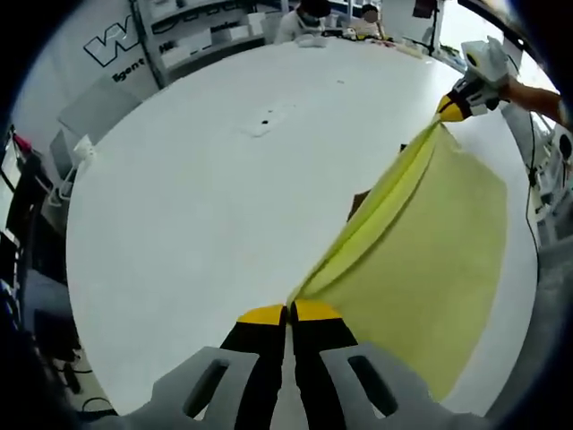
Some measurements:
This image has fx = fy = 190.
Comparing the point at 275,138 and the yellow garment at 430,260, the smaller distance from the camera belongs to the yellow garment at 430,260.
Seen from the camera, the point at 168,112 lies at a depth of 0.342 meters.
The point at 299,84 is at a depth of 0.334 meters.
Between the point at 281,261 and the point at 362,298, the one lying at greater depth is the point at 281,261.
